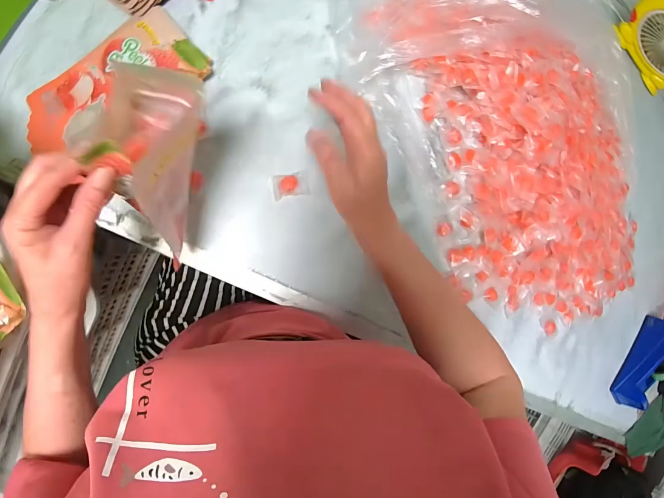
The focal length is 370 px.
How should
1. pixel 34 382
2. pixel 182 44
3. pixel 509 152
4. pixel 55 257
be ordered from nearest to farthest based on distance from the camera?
pixel 55 257
pixel 34 382
pixel 182 44
pixel 509 152

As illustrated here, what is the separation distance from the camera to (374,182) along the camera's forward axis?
1.132 ft

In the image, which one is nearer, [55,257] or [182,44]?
[55,257]

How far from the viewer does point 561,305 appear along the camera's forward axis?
21.62 inches

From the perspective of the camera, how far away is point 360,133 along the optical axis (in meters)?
0.344

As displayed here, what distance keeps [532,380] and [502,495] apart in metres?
0.456

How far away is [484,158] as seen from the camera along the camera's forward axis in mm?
481

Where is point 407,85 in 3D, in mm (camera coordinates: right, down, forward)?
(116, -238, 499)

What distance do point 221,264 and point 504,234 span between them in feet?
1.296

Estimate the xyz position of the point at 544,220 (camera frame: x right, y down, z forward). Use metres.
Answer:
(0.308, -0.046, 0.474)

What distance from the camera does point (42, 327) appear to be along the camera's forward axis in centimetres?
21.4

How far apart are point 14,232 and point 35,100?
336mm

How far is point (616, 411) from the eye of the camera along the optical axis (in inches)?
23.99

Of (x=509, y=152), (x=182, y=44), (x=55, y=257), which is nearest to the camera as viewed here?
(x=55, y=257)

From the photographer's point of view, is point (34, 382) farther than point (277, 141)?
No

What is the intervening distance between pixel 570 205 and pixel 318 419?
47.8 centimetres

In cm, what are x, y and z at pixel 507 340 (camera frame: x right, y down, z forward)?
(29.0, 13.9, 54.5)

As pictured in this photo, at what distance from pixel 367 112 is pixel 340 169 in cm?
7.7

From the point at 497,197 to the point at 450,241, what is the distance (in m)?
0.093

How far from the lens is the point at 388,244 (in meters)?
0.356

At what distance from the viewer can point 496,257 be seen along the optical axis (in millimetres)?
491

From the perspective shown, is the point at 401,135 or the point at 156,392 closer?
the point at 156,392

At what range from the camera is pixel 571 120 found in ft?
1.431
